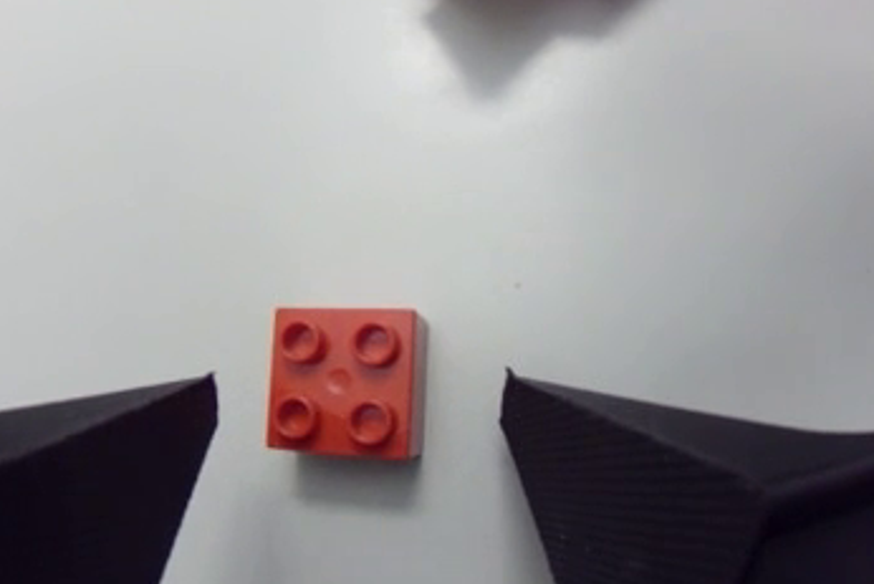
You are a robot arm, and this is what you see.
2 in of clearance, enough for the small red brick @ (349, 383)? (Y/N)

Y

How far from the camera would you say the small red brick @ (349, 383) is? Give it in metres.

0.116 m

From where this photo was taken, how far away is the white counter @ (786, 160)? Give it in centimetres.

12.0 cm

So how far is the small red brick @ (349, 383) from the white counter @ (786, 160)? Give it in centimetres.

12.7 cm

